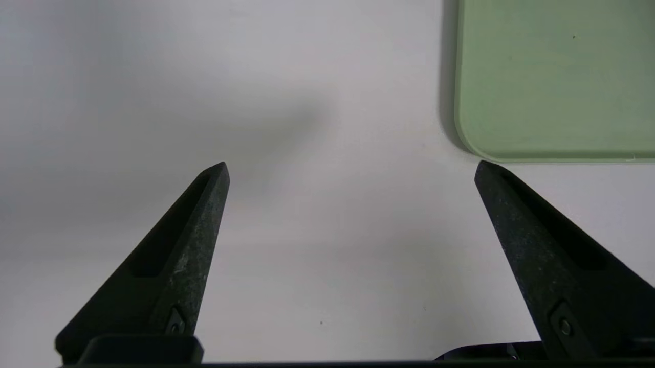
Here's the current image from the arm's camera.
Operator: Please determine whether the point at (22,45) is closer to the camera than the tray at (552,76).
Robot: yes
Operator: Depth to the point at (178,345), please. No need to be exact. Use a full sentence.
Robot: Looking through the camera, the point at (178,345) is about 59 mm away.
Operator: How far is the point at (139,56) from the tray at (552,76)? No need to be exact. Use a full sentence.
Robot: The actual distance between the point at (139,56) and the tray at (552,76) is close to 282 mm.
